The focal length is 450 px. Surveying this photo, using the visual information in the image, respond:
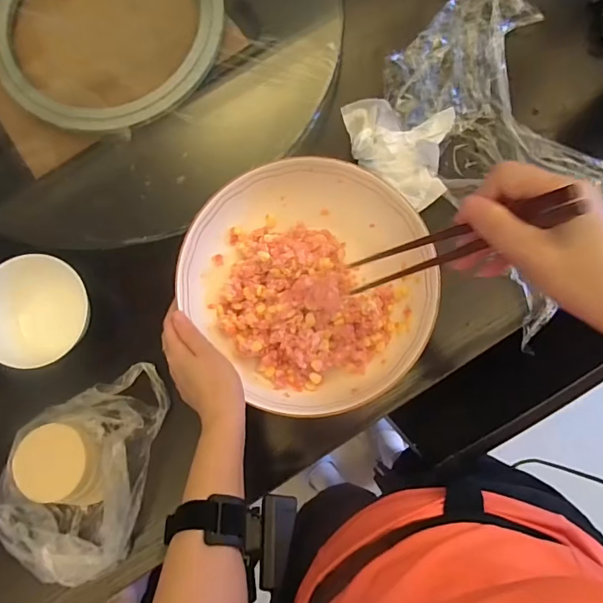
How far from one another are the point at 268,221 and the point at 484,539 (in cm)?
37.3

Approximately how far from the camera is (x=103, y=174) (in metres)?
0.524

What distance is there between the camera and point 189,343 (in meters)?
0.421

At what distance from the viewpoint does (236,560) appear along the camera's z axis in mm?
327

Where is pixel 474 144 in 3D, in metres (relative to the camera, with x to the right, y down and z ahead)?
(0.211, -0.189, 0.551)

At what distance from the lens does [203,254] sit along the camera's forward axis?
479mm

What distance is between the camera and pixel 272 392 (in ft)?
1.502

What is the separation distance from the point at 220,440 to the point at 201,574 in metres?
0.104

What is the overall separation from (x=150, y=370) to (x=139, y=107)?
32.1cm

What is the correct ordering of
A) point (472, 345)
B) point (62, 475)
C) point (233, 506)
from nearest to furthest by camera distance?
1. point (233, 506)
2. point (62, 475)
3. point (472, 345)

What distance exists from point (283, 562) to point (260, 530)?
0.099 feet

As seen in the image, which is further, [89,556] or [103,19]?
[103,19]

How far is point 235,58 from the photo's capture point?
572 millimetres

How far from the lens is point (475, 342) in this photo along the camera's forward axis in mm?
510

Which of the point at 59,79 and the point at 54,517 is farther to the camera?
the point at 59,79

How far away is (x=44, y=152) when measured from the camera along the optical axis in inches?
21.82

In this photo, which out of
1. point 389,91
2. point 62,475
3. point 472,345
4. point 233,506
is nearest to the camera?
point 233,506

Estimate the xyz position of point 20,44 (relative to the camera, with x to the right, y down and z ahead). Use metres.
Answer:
(-0.356, -0.325, 0.574)

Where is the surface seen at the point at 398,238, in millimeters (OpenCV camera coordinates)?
(105, -67, 487)

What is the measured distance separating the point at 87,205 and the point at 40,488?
310 millimetres

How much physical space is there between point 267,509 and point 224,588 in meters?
0.073

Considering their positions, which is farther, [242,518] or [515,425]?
[515,425]

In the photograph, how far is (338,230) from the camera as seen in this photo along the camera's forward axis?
1.698ft
